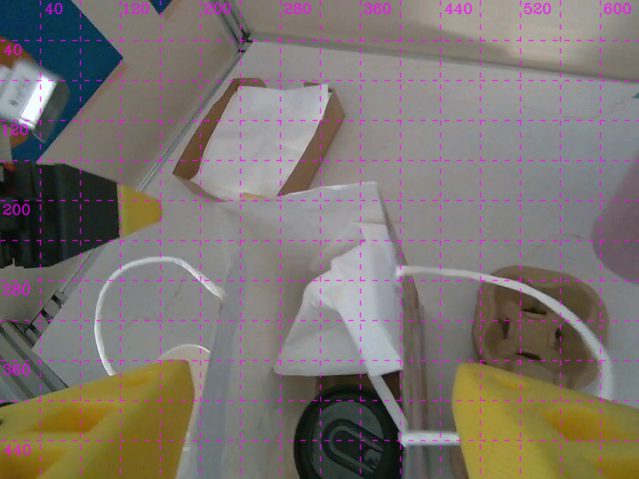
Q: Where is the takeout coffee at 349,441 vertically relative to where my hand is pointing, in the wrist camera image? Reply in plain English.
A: For the arm to point straight at the takeout coffee at 349,441, its up/down shift in the gripper's own frame is 19.4 centimetres down.
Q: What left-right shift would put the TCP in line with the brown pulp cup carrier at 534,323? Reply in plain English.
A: The left-right offset of the brown pulp cup carrier at 534,323 with respect to the end effector is 21.3 centimetres to the right.
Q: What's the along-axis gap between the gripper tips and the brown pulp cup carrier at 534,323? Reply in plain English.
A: The gripper's remaining advance to be level with the brown pulp cup carrier at 534,323 is 24.2 centimetres.
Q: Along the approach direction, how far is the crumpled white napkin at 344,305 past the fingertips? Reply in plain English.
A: Only counting the approach direction, the crumpled white napkin at 344,305 is forward of the fingertip plane by 16.2 centimetres.
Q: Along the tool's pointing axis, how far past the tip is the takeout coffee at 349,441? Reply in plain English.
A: The takeout coffee at 349,441 lies ahead of the gripper tips, along the gripper axis, by 12.4 centimetres.
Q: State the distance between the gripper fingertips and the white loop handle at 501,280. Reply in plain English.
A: Measured from the fingertips, the white loop handle at 501,280 is 31.7 centimetres away.
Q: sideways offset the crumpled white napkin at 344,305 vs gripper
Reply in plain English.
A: I need to move sideways to line up with the crumpled white napkin at 344,305, and the move is 1.7 centimetres to the right.
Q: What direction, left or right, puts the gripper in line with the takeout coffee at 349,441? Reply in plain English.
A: Relative to the gripper, the takeout coffee at 349,441 is on the right.
